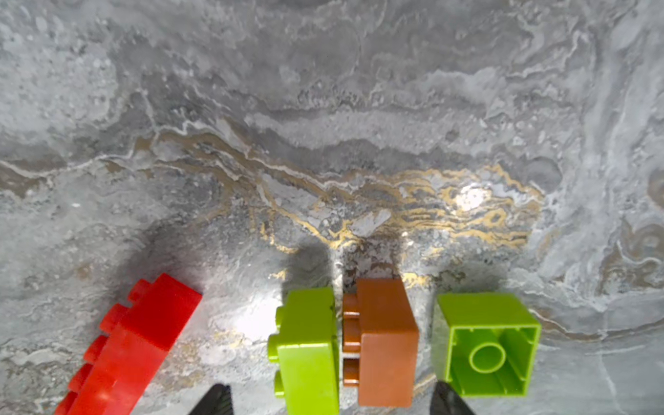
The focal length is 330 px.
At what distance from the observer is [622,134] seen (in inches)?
4.61

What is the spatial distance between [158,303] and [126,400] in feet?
0.11

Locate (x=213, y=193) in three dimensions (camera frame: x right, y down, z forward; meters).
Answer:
(-0.045, -0.005, 0.126)

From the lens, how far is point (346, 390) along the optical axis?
0.16 meters

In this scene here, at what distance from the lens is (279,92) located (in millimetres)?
115

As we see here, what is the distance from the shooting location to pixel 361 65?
0.365 feet

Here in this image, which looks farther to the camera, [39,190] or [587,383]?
[587,383]

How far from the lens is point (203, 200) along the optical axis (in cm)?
12.7

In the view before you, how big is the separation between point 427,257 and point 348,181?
0.04 metres

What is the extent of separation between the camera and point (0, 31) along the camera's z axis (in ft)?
0.36

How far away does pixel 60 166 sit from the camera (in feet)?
0.41

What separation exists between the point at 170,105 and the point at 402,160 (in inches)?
3.32

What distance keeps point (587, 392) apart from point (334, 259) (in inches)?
5.45

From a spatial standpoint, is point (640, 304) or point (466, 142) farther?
point (640, 304)

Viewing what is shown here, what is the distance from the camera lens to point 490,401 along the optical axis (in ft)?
0.52

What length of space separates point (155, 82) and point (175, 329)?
0.08 metres

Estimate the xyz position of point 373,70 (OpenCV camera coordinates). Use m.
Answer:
(0.014, -0.043, 0.112)

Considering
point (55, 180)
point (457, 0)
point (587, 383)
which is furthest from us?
point (587, 383)

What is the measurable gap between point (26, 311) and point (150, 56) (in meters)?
0.12

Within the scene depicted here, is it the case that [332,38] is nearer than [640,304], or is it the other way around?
[332,38]

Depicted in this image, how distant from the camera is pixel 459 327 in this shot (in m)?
0.12

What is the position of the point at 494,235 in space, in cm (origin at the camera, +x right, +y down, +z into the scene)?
(6.5, 1.1, 13.0)

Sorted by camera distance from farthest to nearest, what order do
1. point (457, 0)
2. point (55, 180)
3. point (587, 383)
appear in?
1. point (587, 383)
2. point (55, 180)
3. point (457, 0)
